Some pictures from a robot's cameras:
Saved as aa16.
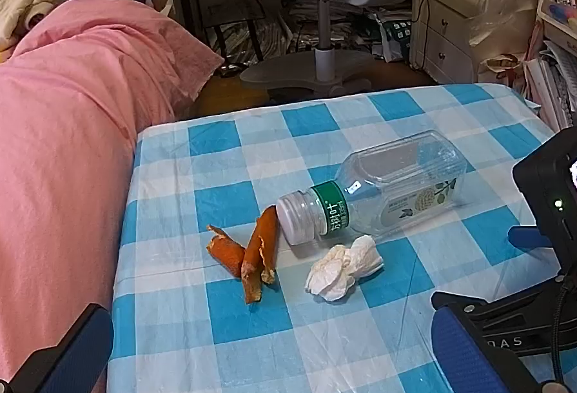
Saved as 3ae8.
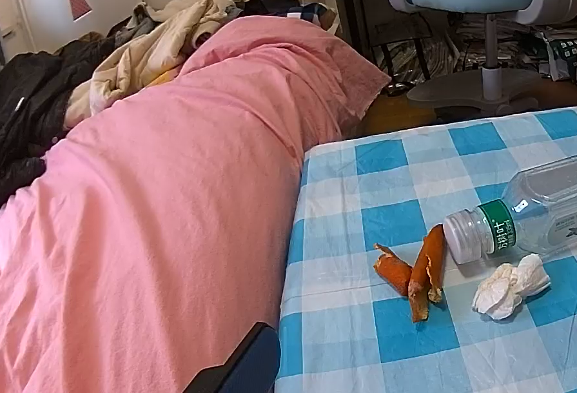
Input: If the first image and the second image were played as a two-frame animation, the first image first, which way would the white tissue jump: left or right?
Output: right
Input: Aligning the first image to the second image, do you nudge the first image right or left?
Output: right
